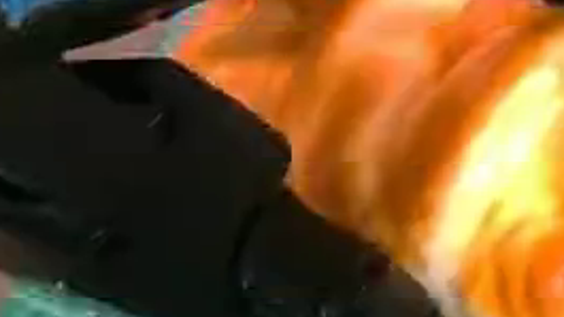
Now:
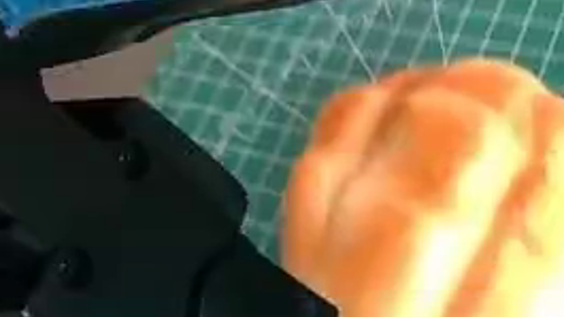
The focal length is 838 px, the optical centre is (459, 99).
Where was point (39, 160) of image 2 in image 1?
on the gripper
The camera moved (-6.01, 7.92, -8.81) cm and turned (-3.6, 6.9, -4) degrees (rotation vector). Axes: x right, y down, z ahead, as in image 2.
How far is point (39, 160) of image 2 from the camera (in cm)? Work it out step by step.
Same point in image 1: it moves with the camera, so can't triangulate
Depth: about 7.4 cm
